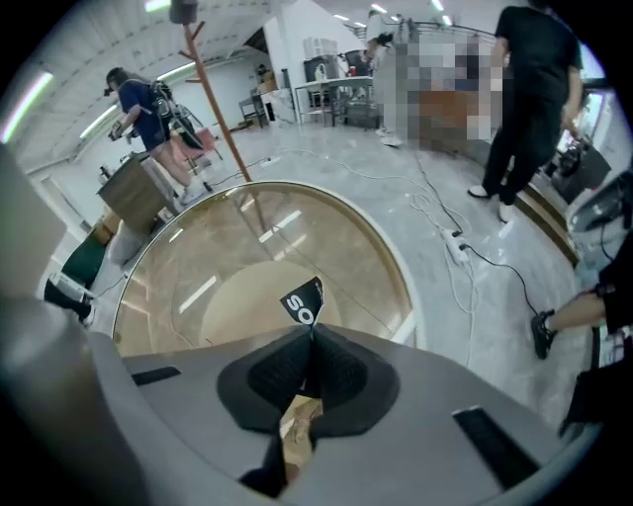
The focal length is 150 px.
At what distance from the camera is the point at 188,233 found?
35.2 cm

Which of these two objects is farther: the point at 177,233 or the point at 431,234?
the point at 431,234

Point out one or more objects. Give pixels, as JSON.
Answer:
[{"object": "red-brown coat stand", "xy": [214, 108]}, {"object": "small black wrapper scrap", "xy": [305, 302]}]

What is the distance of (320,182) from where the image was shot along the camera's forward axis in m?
1.13

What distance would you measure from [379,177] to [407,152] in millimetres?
753

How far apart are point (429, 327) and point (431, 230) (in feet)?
1.77

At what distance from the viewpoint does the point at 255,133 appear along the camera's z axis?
2.88m

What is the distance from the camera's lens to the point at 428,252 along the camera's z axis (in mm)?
662

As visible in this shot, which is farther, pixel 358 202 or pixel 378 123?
pixel 378 123

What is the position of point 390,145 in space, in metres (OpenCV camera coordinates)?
(0.901, -1.247, 1.463)

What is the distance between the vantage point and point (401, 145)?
56.15 inches

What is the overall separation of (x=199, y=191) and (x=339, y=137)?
76.83 inches

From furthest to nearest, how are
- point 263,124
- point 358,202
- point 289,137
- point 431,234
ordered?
point 263,124 > point 289,137 > point 358,202 > point 431,234

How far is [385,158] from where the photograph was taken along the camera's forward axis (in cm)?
126.1

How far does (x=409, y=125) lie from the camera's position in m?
1.19

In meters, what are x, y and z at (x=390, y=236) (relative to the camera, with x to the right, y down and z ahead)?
(0.405, -0.070, 0.752)

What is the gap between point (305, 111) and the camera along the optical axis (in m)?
2.47

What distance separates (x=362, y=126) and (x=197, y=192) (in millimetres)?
2729
